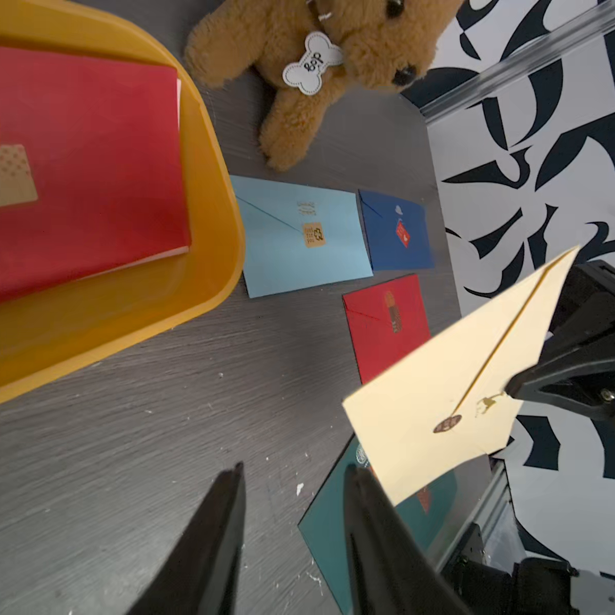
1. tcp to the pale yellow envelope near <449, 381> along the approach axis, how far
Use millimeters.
~65 millimeters
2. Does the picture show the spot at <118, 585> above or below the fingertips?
below
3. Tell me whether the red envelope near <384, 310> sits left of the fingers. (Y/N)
N
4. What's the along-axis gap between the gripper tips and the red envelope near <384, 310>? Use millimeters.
~360 millimeters
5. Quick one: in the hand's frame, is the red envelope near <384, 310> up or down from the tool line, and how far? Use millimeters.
down 145 millimeters
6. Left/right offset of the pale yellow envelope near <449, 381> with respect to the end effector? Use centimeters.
right 7.6 centimeters
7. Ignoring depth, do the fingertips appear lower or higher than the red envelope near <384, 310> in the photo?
lower
